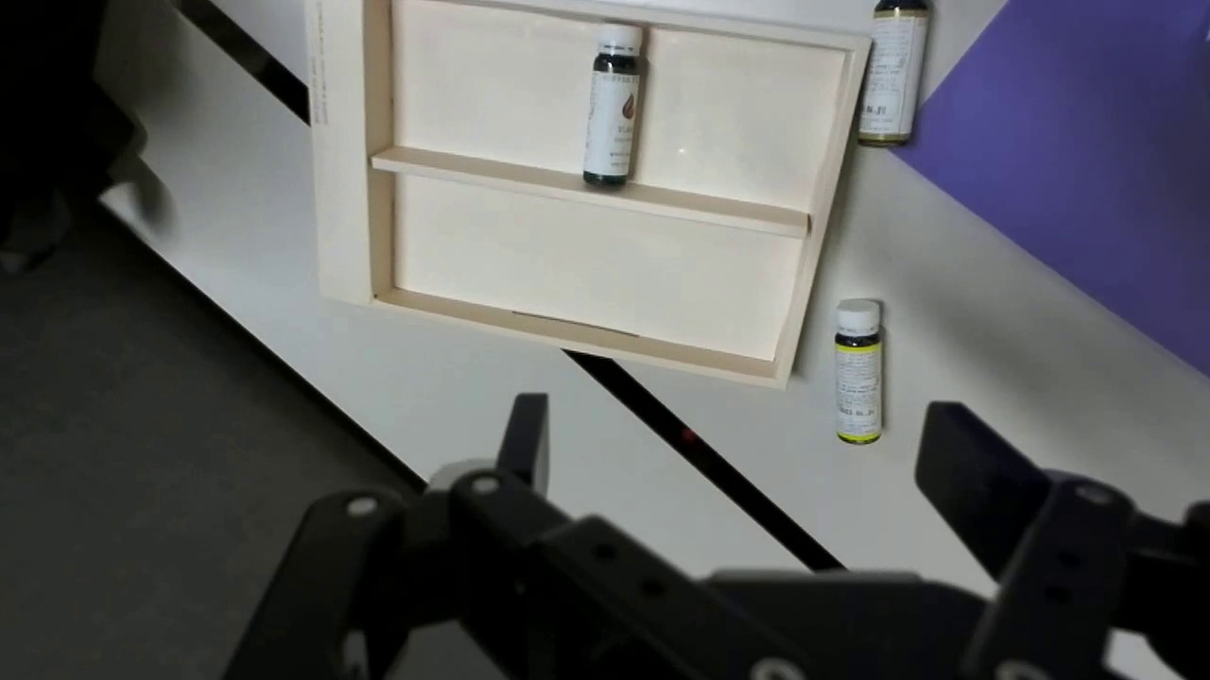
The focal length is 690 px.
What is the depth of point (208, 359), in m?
0.479
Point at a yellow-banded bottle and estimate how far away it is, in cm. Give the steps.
Position in the image: (859, 387)
Endpoints: (858, 298), (860, 444)
Apparent size = sqrt((860 - 858)^2 + (444 - 298)^2) = 146 px
True size: about 8.1 cm
Depth = focal length * true size / apparent size = 690 * 8.1 / 146 = 38.3 cm
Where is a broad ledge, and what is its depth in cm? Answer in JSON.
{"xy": [339, 189], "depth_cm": 40.1}
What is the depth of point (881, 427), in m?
0.386
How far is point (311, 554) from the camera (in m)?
0.096
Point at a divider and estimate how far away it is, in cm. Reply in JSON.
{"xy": [511, 174], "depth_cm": 38.5}
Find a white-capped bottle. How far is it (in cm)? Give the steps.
Position in the image: (612, 118)
Endpoints: (589, 103), (636, 107)
Apparent size = sqrt((636 - 589)^2 + (107 - 103)^2) = 47 px
True size: about 2.4 cm
Depth = focal length * true size / apparent size = 690 * 2.4 / 47 = 35.2 cm
